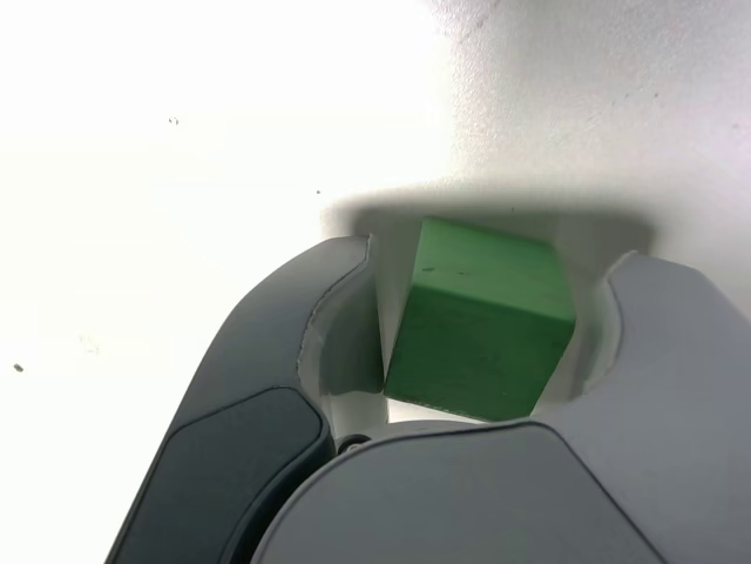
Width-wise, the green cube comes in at 39 mm.
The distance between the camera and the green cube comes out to 107 mm.
